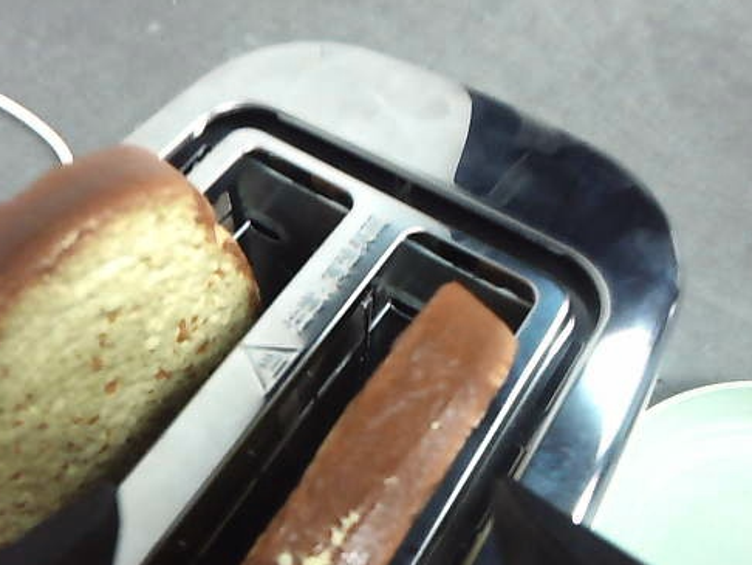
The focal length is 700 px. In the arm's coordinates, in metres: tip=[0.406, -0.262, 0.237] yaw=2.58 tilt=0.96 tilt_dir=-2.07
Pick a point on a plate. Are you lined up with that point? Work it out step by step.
Plate: at (697, 499)
Spot straight below the gripper: (314, 499)
Gap right in the picture ≈ 0.160 m
Gap up in the picture ≈ 0.074 m
Picture right, in the arm's axes = (cos(yaw), sin(yaw)) = (cos(2.58), sin(2.58)) = (-0.846, 0.533)
Picture up, in the arm's axes = (-sin(yaw), cos(yaw)) = (-0.533, -0.846)
Move = gap right × picture right + gap up × picture up = 0.160 × (-0.846, 0.533) + 0.074 × (-0.533, -0.846) = (-0.175, 0.023) m
New position = tip + move = (0.406, -0.262) + (-0.175, 0.023) = (0.231, -0.239) m
Distance to move = √((-0.175)² + 0.023²) = 0.177 m
Lined up (within 0.02 m)? 0.177 ≥ 0.02, so no
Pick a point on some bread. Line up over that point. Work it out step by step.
Bread: at (27, 372)
Spot straight below the gripper: (314, 499)
Gap right in the picture ≈ -0.056 m
Gap up in the picture ≈ 0.026 m
Picture right, in the arm's axes = (cos(yaw), sin(yaw)) = (cos(2.58), sin(2.58)) = (-0.846, 0.533)
Picture up, in the arm's axes = (-sin(yaw), cos(yaw)) = (-0.533, -0.846)
Move = gap right × picture right + gap up × picture up = -0.056 × (-0.846, 0.533) + 0.026 × (-0.533, -0.846) = (0.034, -0.052) m
New position = tip + move = (0.406, -0.262) + (0.034, -0.052) = (0.440, -0.314) m
Distance to move = √(0.034² + (-0.052)²) = 0.062 m
Already lined up (within 0.02 m)? 0.062 ≥ 0.02, so no
